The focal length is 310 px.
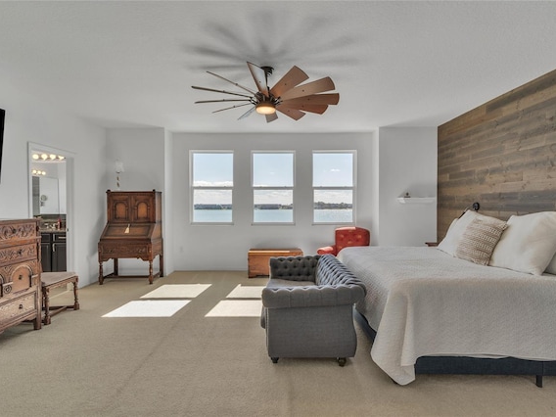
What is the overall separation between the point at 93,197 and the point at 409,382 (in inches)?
212

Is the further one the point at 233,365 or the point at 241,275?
the point at 241,275

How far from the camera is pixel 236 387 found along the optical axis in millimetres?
2252

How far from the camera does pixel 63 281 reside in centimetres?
368

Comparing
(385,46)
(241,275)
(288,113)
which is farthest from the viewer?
(241,275)

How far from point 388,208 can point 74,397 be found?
5150 mm

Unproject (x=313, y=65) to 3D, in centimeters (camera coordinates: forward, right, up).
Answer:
(310, 36, 143)

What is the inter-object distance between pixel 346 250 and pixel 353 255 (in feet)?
1.46

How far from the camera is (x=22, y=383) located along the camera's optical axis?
2.32 m

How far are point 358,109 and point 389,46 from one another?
1822 mm

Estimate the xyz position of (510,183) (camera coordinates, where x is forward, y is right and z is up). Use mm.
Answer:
(3951, 2966, 319)

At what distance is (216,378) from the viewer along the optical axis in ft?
7.76

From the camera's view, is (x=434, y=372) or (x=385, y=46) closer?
(x=434, y=372)

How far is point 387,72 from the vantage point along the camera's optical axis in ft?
10.8

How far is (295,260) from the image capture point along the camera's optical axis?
12.0ft

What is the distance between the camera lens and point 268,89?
2.86m

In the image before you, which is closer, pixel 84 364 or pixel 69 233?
pixel 84 364

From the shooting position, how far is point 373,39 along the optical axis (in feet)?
8.57

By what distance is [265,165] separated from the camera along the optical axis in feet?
20.2

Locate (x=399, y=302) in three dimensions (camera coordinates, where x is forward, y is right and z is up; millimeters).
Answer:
(2236, 880, -682)

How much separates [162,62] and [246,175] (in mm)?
3232

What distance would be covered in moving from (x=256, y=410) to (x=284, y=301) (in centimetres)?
75

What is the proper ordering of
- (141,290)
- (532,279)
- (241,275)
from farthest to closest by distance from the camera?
(241,275)
(141,290)
(532,279)
